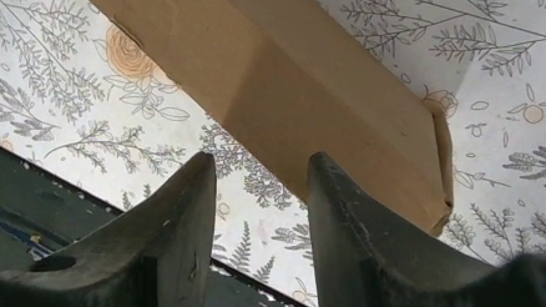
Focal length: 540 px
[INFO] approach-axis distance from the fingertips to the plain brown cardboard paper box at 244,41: 0.039m
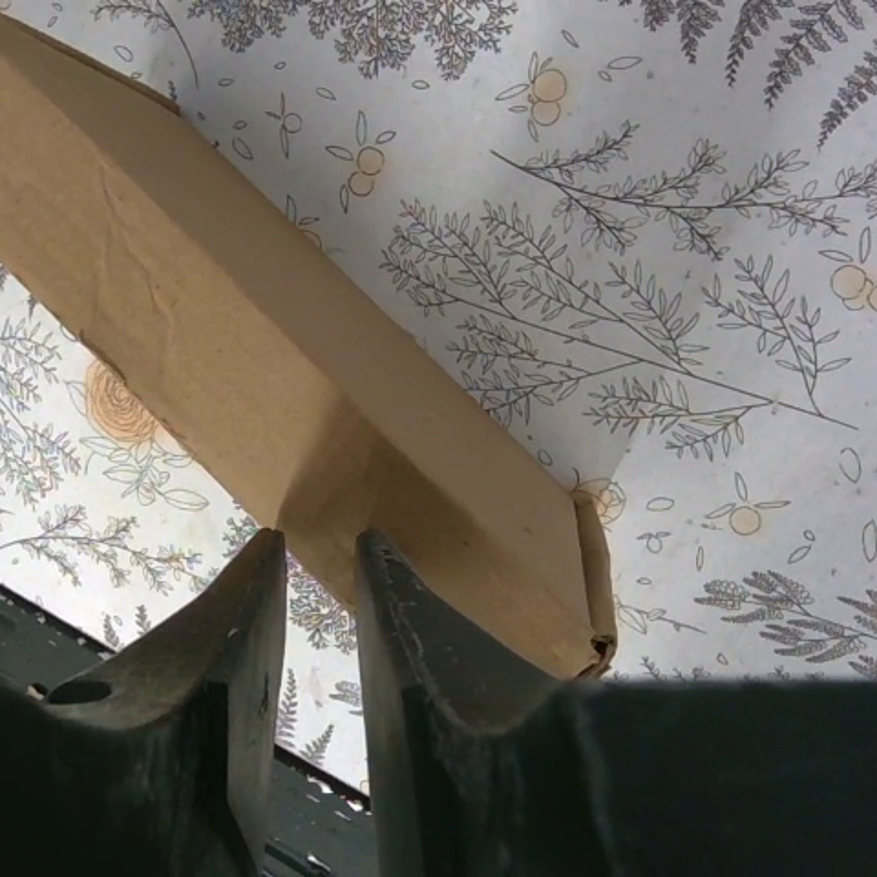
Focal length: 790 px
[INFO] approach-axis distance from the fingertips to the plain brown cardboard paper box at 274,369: 0.026m
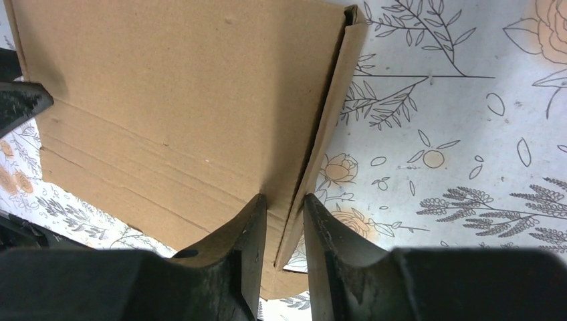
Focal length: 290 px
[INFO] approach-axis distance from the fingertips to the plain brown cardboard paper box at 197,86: 0.036m
